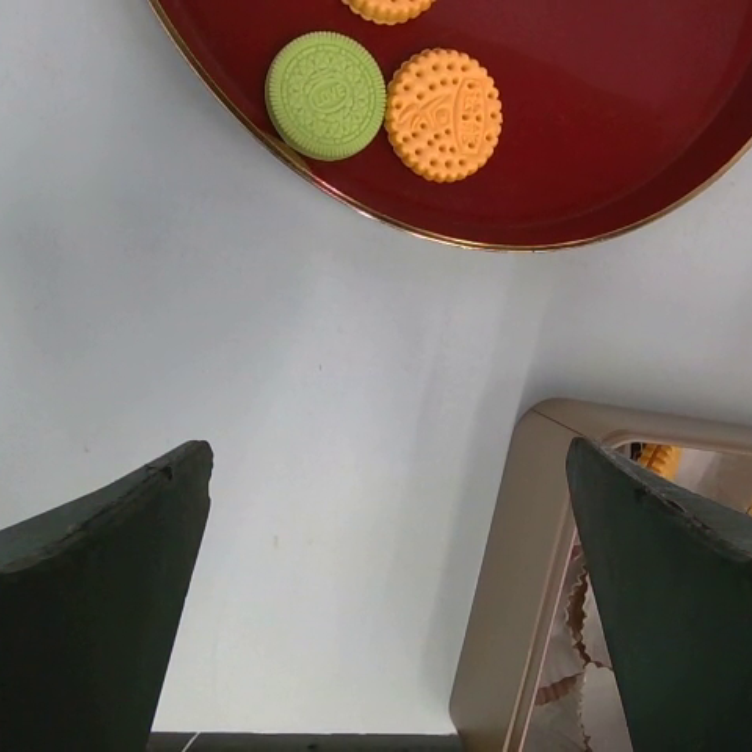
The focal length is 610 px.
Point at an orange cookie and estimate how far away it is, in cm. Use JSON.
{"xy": [442, 113], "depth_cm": 23.5}
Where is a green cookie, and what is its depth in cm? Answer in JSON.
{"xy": [328, 96], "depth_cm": 22.5}
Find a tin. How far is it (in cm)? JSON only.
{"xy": [498, 596], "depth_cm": 27.7}
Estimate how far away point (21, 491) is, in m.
0.232
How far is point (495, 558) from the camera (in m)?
0.283
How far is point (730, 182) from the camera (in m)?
0.292
